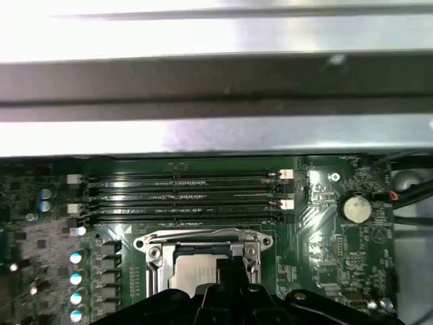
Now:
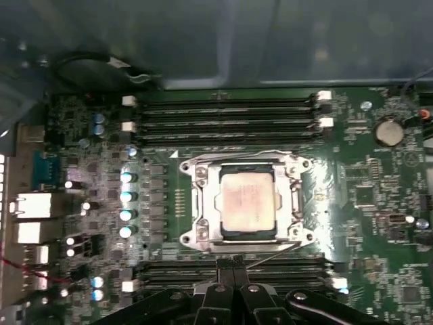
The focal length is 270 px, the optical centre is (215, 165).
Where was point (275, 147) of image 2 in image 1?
[235, 223]
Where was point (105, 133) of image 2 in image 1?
[53, 208]
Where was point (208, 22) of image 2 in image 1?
hidden
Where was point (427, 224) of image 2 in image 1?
[391, 305]
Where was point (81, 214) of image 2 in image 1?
[31, 293]
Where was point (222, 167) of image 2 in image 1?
[176, 247]
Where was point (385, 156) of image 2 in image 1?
[352, 231]
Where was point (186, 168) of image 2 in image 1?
[140, 245]
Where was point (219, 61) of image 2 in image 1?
hidden
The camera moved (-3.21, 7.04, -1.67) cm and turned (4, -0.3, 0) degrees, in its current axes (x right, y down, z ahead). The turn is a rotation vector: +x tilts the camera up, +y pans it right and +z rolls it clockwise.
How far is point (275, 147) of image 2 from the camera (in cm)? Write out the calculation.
Same point in image 1: (235, 223)
Lens distortion: small
Corrected for the turn = (235, 223) rotated by (-4, 0.3, 0) degrees = (237, 243)
Shift in y = 243 - 147 = 96 px
Pixels from centre = 243 - 165 = 78 px
Depth = (focal length * move down - pixels from centre * move ahead) / shift = (270 * 7.04 - 78 * (-1.67)) / 96 = (1900.8 - (-130.26)) / 96 = 2031.06 / 96 = 21.2 cm
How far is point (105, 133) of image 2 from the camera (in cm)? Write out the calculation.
Same point in image 1: (53, 208)
Lens distortion: small
Corrected for the turn = (53, 208) rotated by (-4, 0.3, 0) degrees = (53, 227)
Shift in y = 227 - 133 = 94 px
Pixels from centre = 227 - 165 = 62 px
Depth = (focal length * move down - pixels from centre * move ahead) / shift = (270 * 7.04 - 62 * (-1.67)) / 94 = (1900.8 - (-103.54)) / 94 = 2004.34 / 94 = 21.3 cm
